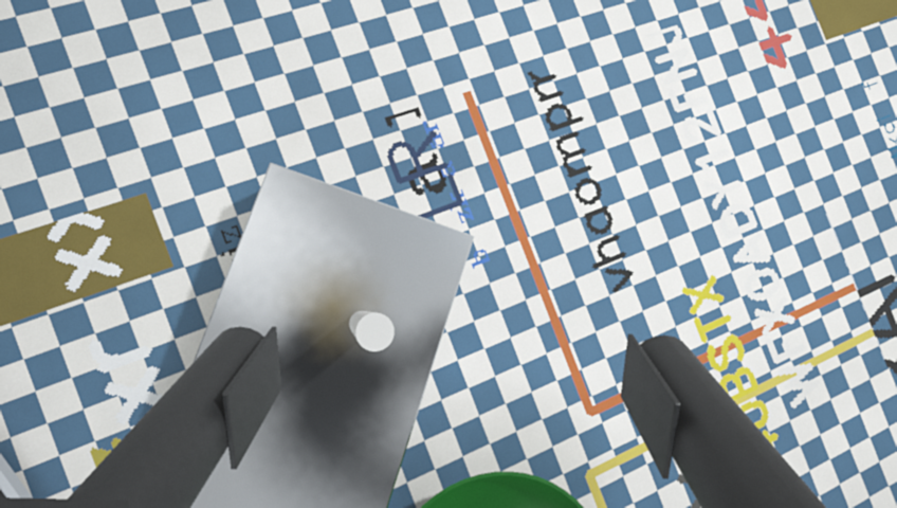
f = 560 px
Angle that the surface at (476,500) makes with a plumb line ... 54 deg
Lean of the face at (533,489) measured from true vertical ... 43 deg
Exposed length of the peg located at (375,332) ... 0.063 m
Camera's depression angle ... 78 deg
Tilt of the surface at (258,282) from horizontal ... 0 deg
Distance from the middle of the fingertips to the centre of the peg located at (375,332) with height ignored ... 0.013 m
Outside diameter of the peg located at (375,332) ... 0.008 m
